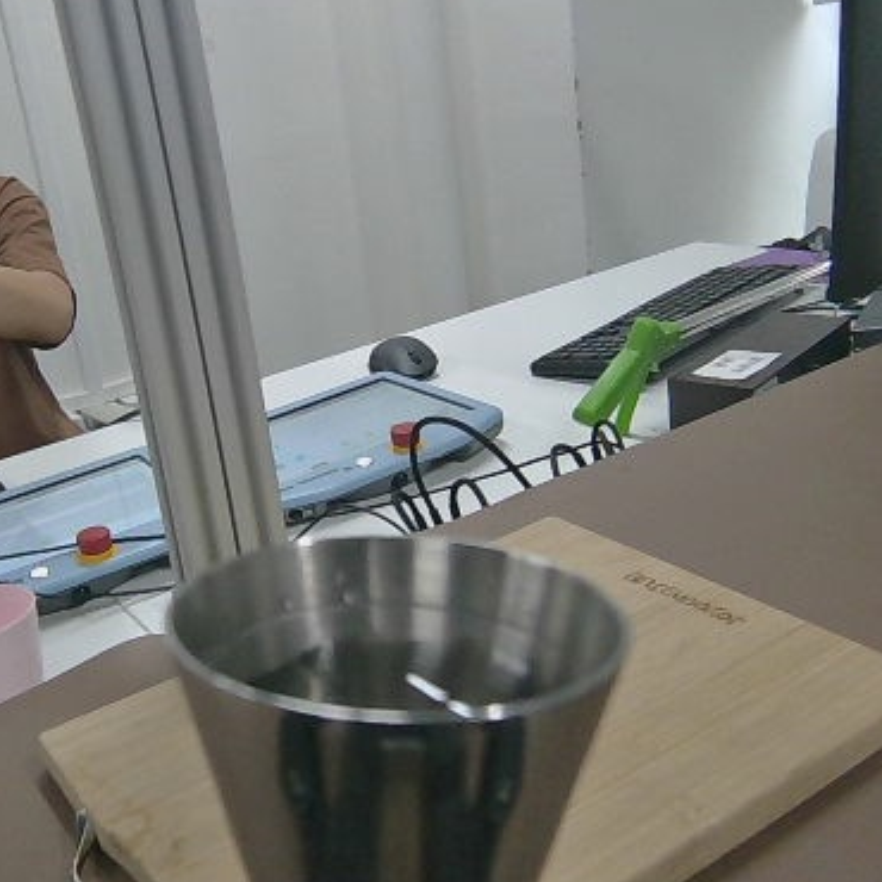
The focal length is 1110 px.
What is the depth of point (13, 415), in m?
1.55
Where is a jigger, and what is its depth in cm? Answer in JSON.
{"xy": [365, 663], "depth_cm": 18.5}
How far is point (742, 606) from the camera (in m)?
0.55
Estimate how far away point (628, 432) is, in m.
1.08
